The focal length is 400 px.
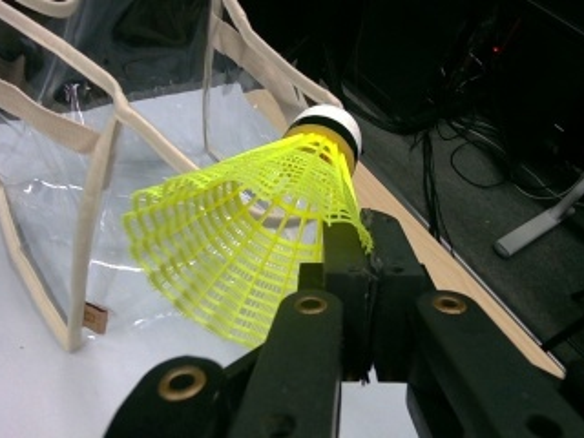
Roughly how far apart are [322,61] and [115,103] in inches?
55.73

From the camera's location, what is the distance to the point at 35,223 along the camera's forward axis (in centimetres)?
39.2

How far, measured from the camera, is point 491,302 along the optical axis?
44.8 centimetres

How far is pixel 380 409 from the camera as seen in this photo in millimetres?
335

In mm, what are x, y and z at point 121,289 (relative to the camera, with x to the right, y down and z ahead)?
(-152, 63, 370)

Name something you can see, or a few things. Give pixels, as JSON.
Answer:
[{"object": "yellow mesh shuttlecock", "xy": [241, 230]}, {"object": "clear plastic tote bag", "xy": [55, 154]}]

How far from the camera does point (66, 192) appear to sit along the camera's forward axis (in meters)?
0.417

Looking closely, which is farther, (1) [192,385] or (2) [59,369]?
(2) [59,369]

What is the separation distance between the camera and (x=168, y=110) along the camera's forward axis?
536 millimetres

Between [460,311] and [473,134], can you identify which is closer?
[460,311]

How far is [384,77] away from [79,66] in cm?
158.6

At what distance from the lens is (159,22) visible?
1.276 ft

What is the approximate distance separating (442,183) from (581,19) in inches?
27.15

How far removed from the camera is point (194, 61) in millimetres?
446

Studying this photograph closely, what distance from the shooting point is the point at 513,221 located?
1445 mm

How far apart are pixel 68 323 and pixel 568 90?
5.587 ft

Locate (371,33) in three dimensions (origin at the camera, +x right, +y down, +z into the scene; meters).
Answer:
(0.329, -0.763, 1.606)

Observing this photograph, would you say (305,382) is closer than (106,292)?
Yes
